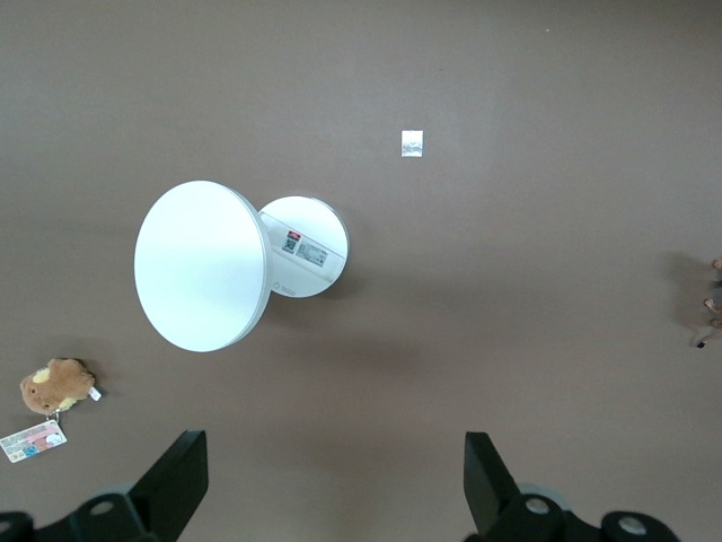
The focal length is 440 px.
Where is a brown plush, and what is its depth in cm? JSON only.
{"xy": [53, 388], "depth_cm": 54.8}
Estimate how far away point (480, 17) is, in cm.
48.5
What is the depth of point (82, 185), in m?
0.53
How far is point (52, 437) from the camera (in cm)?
59.1
